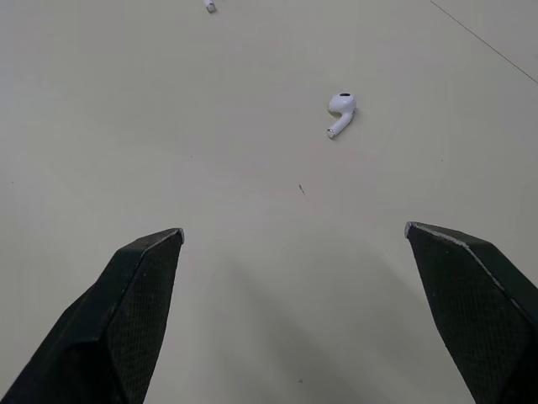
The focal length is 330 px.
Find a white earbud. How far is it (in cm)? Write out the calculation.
Pixel: (342, 104)
Endpoints: (340, 131), (343, 93)
Span in the image = sqrt((343 - 340)**2 + (131 - 93)**2) = 38 px
True span ~ 2.3 cm
Depth = focal length * true span / span in the image = 330 * 2.3 / 38 = 20.0 cm
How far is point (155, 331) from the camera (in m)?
0.079
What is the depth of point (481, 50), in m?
0.240
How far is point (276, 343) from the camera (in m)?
0.127
